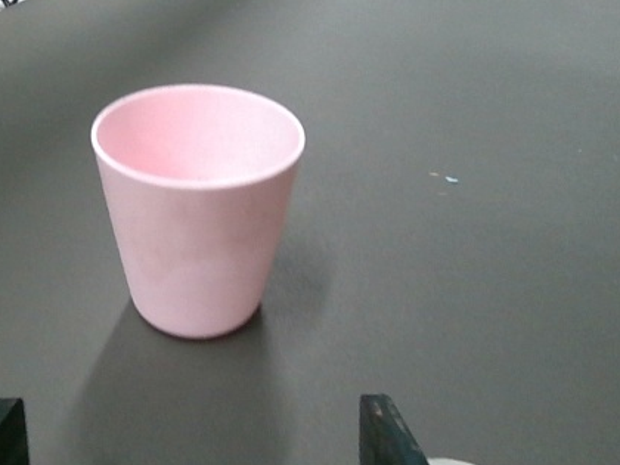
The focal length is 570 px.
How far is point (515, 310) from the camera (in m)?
0.256
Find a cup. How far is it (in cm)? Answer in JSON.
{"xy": [198, 204], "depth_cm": 18.3}
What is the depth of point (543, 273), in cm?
27.7
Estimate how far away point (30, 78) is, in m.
0.434
